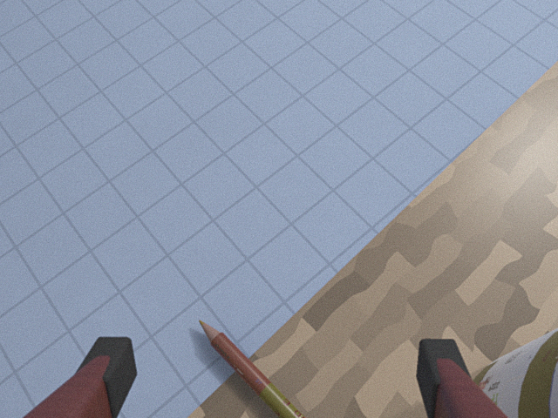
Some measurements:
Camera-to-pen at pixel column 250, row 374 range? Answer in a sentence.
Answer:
From the lens, the pen at pixel column 250, row 374 is about 0.212m away.
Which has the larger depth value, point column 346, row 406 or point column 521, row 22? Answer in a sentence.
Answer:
Comparing point column 521, row 22 and point column 346, row 406, the more distant object is point column 521, row 22.
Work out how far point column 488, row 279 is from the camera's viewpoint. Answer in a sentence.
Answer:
Relative to the camera, point column 488, row 279 sits at a depth of 0.228m.
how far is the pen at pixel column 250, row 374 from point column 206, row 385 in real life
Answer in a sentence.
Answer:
Taking depth into account, point column 206, row 385 and the pen at pixel column 250, row 374 are 0.023m apart.
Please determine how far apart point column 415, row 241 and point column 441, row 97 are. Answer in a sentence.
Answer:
Measured point to point, point column 415, row 241 and point column 441, row 97 are 0.090m apart.
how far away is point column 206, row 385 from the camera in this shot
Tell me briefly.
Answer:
Point column 206, row 385 sits 0.220m from the camera.
